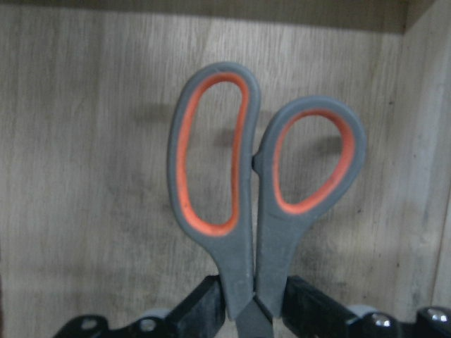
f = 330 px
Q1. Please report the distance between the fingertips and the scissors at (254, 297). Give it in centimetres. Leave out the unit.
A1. 3

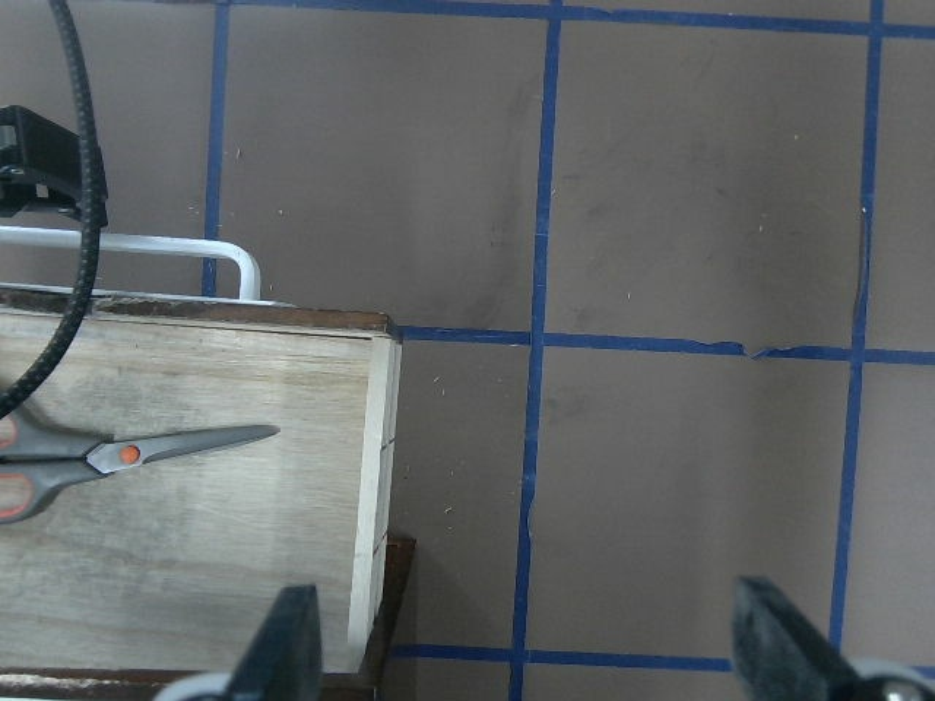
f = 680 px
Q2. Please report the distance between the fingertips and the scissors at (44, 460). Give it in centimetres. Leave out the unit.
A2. 33

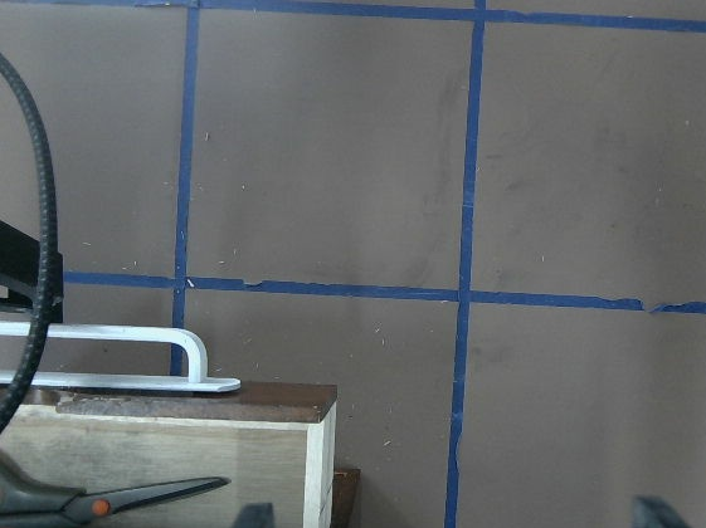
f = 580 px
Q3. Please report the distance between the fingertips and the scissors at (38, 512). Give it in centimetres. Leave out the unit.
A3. 29

